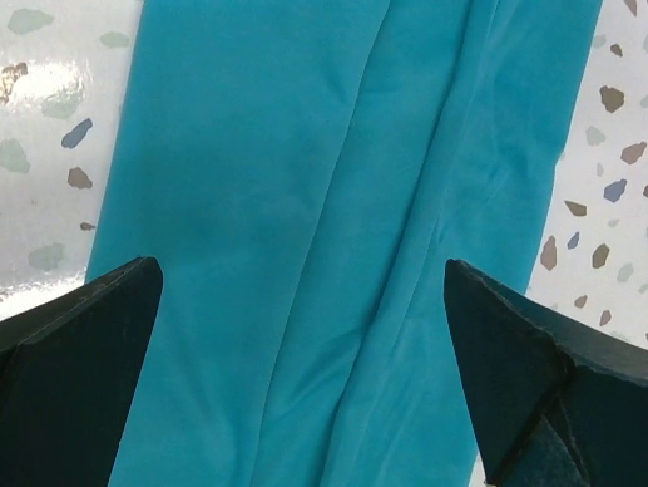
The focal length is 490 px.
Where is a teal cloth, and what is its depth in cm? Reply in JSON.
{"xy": [360, 57], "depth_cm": 24.2}
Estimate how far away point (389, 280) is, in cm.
25.9
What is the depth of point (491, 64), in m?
0.26
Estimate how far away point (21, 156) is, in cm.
20.9
